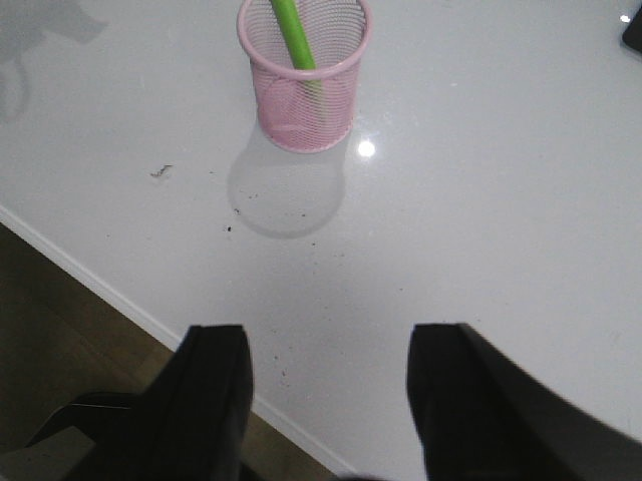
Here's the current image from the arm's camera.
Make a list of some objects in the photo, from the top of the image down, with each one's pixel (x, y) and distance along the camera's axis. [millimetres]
black object: [632, 36], 458 mm
green pen: [299, 42], 352 mm
pink mesh pen holder: [304, 111], 353 mm
black object: [477, 415], 86 mm
black object: [189, 425], 82 mm

